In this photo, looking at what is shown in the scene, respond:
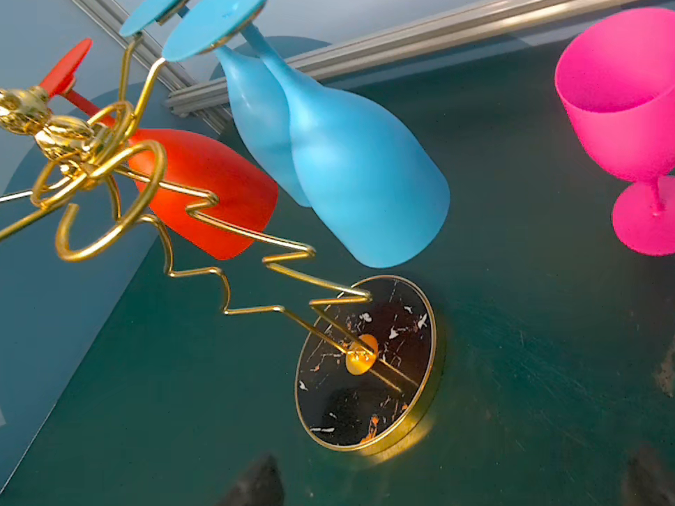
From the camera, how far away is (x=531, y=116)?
0.489 metres

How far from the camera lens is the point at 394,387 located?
0.418 metres

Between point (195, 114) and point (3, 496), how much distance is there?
0.596m

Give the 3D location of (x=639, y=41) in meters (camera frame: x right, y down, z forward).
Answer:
(0.199, -0.131, 0.266)

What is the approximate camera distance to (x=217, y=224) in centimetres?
32.1

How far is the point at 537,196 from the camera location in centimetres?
43.6

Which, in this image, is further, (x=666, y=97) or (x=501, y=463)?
(x=501, y=463)

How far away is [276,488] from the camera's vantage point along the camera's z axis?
10.5cm

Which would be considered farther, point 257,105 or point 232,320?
point 232,320

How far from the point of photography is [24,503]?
71.4 centimetres

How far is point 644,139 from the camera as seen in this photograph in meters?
0.244

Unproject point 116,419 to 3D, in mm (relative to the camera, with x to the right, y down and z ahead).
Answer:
(-259, 189, 683)

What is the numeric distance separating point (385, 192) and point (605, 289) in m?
0.212

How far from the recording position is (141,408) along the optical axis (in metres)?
0.665

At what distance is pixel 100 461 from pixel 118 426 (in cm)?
3.8

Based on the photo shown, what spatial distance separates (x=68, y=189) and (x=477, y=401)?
1.005 feet

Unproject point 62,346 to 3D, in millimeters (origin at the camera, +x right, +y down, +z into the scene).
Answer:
(-411, 129, 869)

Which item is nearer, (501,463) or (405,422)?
(501,463)

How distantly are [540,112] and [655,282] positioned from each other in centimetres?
23.4

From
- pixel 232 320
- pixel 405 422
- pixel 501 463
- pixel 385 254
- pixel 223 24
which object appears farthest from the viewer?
pixel 232 320

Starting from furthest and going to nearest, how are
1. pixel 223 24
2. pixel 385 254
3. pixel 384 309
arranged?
pixel 384 309 > pixel 385 254 > pixel 223 24

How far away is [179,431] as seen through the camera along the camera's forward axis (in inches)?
23.52

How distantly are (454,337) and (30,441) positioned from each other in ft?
2.353
